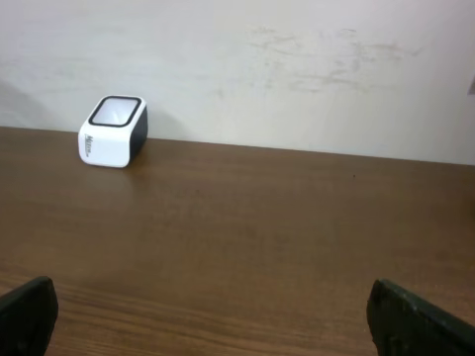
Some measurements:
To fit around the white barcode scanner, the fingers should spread 116 millimetres.
